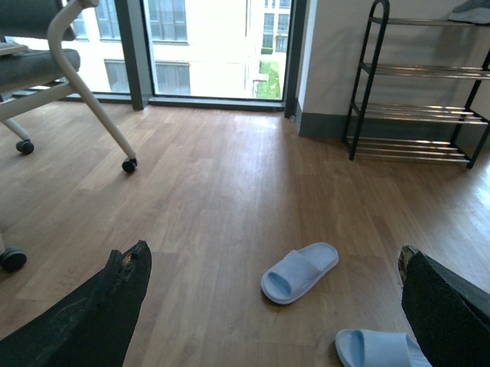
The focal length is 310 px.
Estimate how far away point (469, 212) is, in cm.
94.7
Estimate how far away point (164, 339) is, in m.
0.59
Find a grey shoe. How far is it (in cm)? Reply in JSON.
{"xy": [467, 13], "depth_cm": 108.0}
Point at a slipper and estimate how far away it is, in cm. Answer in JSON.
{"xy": [286, 282], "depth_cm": 69.2}
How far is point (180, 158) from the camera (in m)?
1.27
